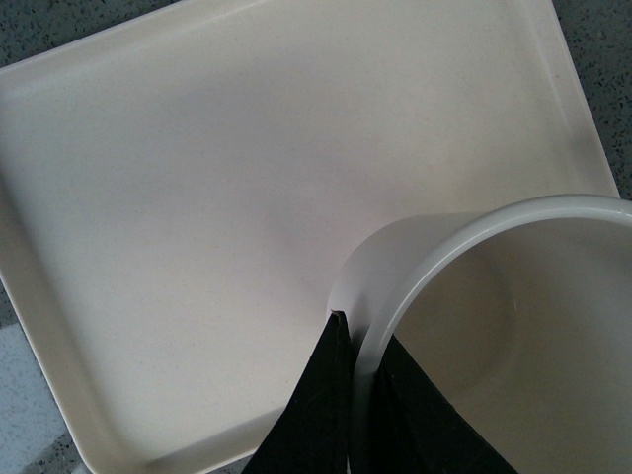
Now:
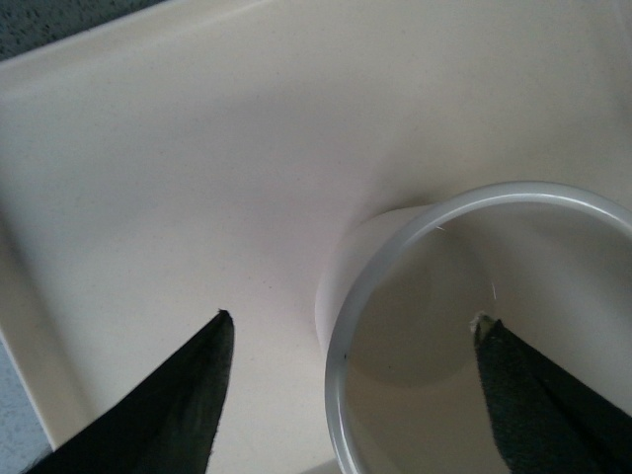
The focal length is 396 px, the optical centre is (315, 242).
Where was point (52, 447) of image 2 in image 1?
[49, 388]
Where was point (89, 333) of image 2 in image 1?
[80, 293]
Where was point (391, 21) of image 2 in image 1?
[338, 29]
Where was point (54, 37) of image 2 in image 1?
[53, 44]
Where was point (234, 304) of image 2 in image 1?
[203, 269]
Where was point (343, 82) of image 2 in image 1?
[296, 81]
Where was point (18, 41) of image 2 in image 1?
[23, 48]
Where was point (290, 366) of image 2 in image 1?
[251, 323]
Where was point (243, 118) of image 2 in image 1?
[211, 111]
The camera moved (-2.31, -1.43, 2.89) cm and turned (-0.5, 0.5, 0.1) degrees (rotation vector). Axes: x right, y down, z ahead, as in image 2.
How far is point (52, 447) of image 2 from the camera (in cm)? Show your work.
In image 1: (49, 388)
Lens distortion: small
Corrected for the turn = (49, 388) rotated by (0.5, -0.5, -0.1) degrees = (45, 385)
Parallax in y = 385 - 447 = -62 px
Pixels from centre = 385 - 242 = 143 px
Depth = (focal length * move down - pixels from centre * move ahead) / parallax = (396 * (-1.43) - 143 * 2.89) / (-62) = (-566.28 - 413.27) / (-62) = -979.55 / (-62) = 15.8 cm
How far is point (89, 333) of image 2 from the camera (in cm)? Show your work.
In image 1: (80, 293)
Lens distortion: small
Corrected for the turn = (80, 293) rotated by (0.5, -0.5, -0.1) degrees = (76, 290)
Parallax in y = 290 - 333 = -43 px
Pixels from centre = 290 - 242 = 48 px
Depth = (focal length * move down - pixels from centre * move ahead) / parallax = (396 * (-1.43) - 48 * 2.89) / (-43) = (-566.28 - 138.72) / (-43) = -705 / (-43) = 16.4 cm
